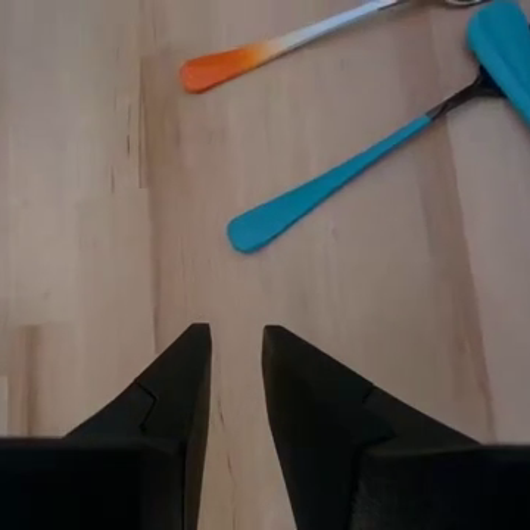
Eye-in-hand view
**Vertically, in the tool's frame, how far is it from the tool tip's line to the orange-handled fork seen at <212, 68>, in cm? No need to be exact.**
7 up

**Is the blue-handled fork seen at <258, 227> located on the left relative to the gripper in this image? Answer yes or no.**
no

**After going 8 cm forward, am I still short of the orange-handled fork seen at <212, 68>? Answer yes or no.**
yes

